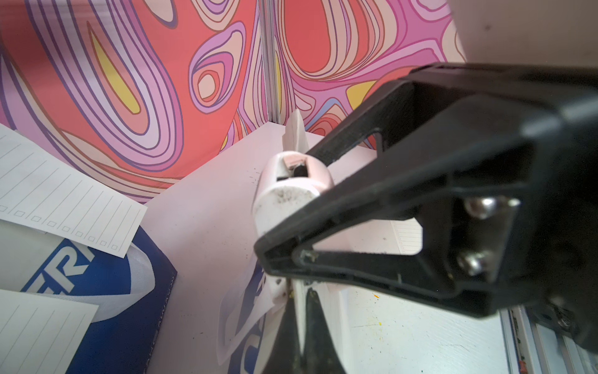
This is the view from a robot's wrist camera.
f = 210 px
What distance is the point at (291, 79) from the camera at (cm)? 74.6
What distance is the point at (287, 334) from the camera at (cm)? 6.9
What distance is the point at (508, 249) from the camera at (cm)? 6.1
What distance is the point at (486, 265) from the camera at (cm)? 6.8
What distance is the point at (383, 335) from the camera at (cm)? 30.2
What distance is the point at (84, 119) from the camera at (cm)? 38.4
